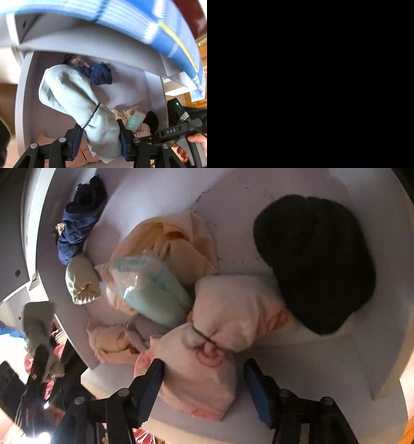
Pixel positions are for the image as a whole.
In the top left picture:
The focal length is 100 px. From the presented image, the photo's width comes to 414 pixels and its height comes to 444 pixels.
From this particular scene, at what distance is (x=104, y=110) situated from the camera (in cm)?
9.6

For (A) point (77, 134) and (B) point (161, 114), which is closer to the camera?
(A) point (77, 134)

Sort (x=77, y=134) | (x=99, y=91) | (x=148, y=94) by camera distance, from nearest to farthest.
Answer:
(x=77, y=134)
(x=99, y=91)
(x=148, y=94)

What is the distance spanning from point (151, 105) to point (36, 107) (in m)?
0.43

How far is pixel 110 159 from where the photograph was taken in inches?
3.10

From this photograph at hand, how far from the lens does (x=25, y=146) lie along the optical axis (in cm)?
10.5

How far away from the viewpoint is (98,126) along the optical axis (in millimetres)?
82

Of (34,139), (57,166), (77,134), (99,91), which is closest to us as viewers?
(57,166)

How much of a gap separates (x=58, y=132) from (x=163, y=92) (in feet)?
1.32

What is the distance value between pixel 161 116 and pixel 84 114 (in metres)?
0.37

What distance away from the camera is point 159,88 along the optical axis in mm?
368

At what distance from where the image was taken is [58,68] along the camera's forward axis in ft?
0.31

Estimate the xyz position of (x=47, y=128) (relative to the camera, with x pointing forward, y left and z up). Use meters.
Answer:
(0.192, 0.137, -0.107)

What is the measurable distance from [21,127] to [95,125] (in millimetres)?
142

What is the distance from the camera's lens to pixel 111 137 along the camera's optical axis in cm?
8.1

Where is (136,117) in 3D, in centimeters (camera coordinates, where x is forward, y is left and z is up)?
(25.1, -9.5, -9.1)

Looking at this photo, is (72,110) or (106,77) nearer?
(72,110)

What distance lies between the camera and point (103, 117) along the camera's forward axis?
0.286ft

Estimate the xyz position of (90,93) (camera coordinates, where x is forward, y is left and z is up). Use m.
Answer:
(0.100, 0.014, -0.010)

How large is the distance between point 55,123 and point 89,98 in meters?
0.17

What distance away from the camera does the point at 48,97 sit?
9.2 cm

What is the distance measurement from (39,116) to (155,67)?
40.1cm

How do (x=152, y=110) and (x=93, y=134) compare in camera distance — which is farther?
(x=152, y=110)
